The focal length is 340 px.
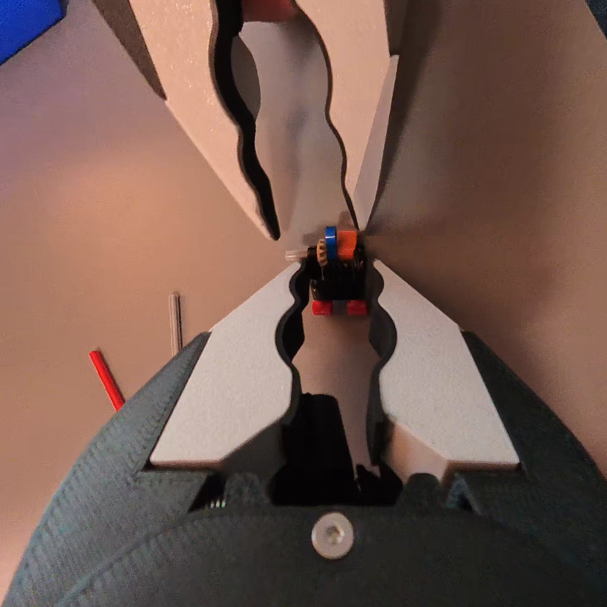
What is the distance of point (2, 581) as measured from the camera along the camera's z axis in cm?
24.7

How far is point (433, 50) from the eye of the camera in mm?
143

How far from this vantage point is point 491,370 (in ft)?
0.256

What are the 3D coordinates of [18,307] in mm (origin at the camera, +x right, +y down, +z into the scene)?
(-190, 2, 250)

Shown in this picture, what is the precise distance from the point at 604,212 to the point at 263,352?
13.4cm

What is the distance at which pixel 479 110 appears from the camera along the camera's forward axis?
13.5 centimetres

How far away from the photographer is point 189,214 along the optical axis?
195 millimetres

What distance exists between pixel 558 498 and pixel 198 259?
179 mm

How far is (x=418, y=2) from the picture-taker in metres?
0.146

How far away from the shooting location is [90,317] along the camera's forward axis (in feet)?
0.730

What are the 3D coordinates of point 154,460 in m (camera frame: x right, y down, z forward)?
(-0.027, 0.029, 0.066)

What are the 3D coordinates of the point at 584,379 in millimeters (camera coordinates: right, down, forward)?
(105, 28, 117)

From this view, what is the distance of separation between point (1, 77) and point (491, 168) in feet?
1.115

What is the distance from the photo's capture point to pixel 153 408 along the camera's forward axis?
76 millimetres

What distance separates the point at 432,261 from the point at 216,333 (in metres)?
0.095

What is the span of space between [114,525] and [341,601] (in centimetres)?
3.7

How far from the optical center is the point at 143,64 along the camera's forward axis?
0.375 ft
